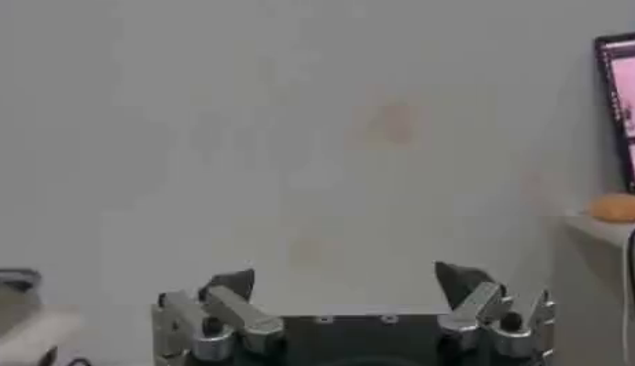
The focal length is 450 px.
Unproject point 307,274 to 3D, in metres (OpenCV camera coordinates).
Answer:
(-0.016, 0.142, 0.705)

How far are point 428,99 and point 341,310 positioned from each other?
352 millimetres

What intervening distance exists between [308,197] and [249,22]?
281 millimetres

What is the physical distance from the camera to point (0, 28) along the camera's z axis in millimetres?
681

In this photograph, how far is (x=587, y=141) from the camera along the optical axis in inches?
26.77

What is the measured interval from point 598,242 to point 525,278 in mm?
125

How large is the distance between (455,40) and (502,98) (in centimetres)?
11.4

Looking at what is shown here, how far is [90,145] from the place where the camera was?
2.275 ft

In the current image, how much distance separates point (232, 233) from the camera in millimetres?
702

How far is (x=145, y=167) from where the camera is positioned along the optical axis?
0.695 m

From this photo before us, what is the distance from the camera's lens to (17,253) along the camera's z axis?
70.8cm

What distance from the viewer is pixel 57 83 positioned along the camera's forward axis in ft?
2.254

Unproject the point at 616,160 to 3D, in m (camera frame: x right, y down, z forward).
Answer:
(0.462, -0.035, 0.677)

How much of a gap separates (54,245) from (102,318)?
0.448 feet

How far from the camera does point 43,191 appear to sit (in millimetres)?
700

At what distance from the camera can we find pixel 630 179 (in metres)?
0.646

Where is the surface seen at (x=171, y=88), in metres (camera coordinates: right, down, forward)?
(-0.224, -0.144, 0.686)

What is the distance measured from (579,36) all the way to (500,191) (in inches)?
10.56
